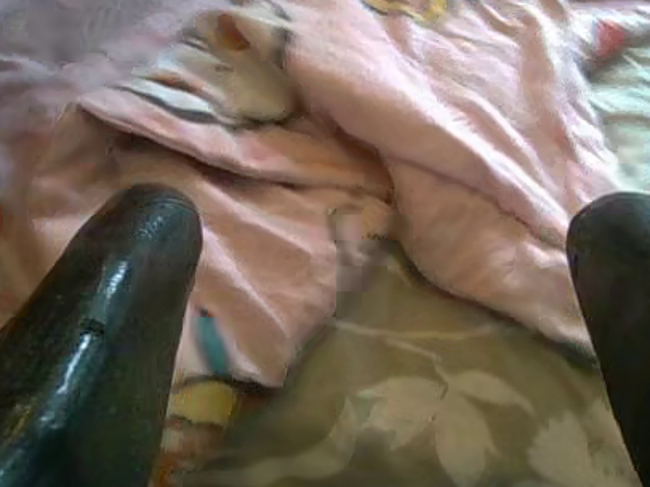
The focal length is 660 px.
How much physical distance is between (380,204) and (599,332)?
0.793 feet

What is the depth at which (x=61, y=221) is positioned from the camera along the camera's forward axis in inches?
10.71

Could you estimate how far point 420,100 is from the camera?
33.4 centimetres

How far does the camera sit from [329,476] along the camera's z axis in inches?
12.49

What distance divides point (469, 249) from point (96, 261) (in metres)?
0.260

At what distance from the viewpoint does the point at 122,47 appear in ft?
1.102

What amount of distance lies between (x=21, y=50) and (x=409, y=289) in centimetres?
24.0

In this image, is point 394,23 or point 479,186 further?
point 394,23

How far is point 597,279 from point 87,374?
6.8cm

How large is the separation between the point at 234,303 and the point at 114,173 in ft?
0.265

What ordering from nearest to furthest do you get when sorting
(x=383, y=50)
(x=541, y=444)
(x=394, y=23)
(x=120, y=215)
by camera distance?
(x=120, y=215) → (x=541, y=444) → (x=383, y=50) → (x=394, y=23)

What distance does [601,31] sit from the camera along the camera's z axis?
542 millimetres

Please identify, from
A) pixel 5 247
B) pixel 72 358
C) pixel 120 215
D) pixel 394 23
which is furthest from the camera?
pixel 394 23

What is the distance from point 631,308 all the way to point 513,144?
318 millimetres

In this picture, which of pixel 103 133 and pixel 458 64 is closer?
pixel 103 133

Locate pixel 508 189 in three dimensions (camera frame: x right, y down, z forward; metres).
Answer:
(0.092, -0.027, 0.321)

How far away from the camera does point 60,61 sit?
0.333 m

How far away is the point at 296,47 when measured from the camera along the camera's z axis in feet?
1.129

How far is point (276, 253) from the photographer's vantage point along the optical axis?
0.296m

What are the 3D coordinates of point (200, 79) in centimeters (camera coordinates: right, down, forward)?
(-6.7, -8.8, 33.8)

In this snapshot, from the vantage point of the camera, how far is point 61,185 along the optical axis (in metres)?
0.278

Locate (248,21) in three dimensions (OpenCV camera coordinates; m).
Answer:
(-0.043, -0.125, 0.353)

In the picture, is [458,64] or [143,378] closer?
[143,378]
